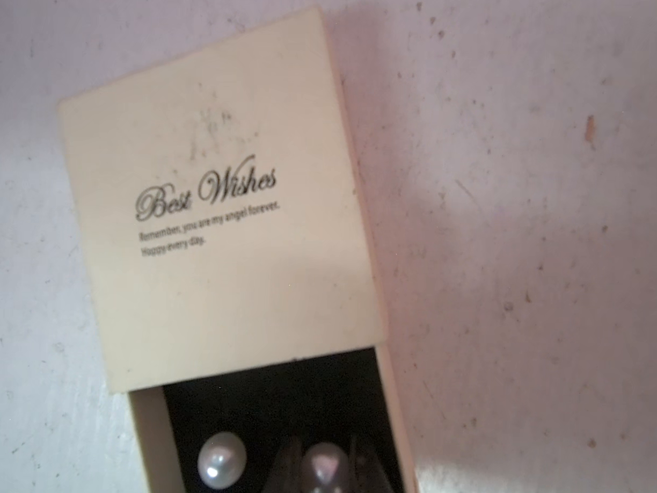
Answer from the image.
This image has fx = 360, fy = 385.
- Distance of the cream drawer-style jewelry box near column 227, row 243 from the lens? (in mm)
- About 99mm from the camera.
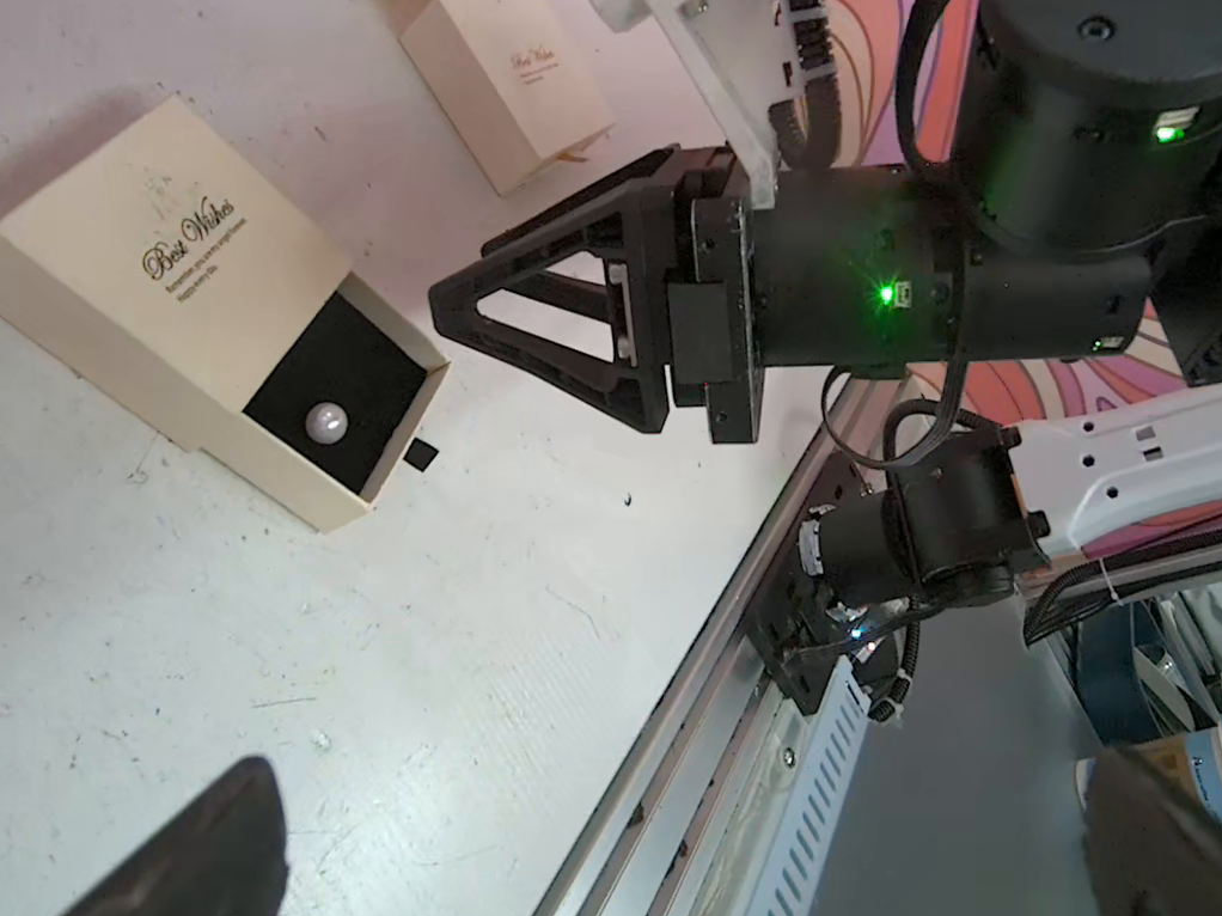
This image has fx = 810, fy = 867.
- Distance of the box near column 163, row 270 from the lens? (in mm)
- About 251mm from the camera.
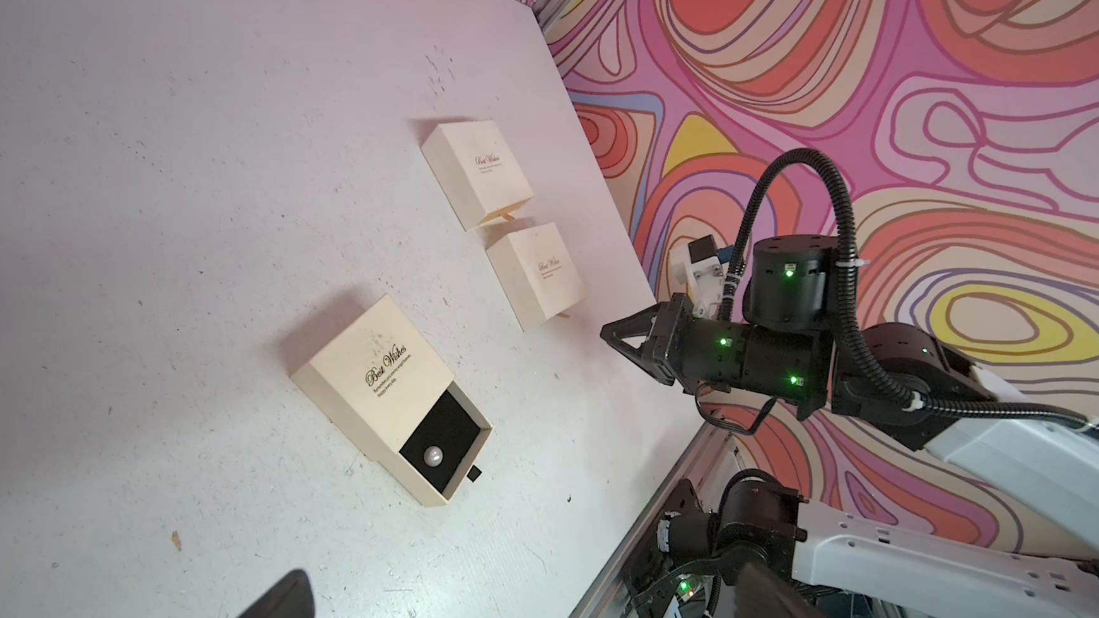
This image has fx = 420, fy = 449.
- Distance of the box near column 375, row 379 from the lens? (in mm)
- About 286mm from the camera.
